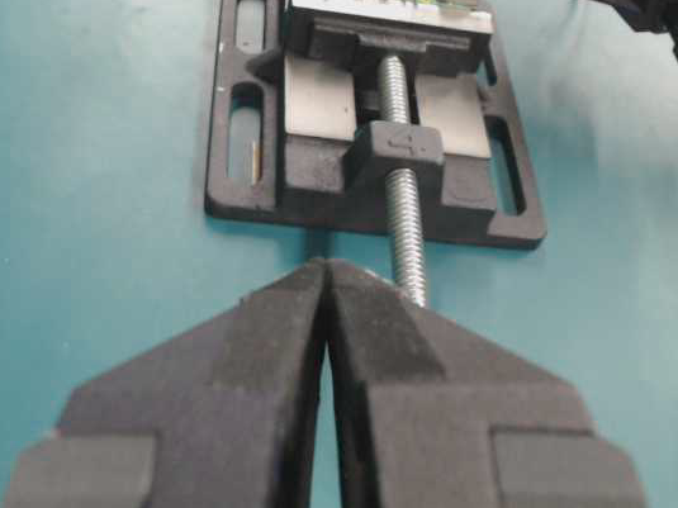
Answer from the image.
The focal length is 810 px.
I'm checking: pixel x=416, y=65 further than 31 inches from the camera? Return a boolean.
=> False
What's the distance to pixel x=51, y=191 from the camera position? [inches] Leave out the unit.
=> 14.0
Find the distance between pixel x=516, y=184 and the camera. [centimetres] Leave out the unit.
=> 42.4
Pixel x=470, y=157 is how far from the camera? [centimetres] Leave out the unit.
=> 39.3
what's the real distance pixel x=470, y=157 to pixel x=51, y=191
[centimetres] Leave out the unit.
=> 19.7
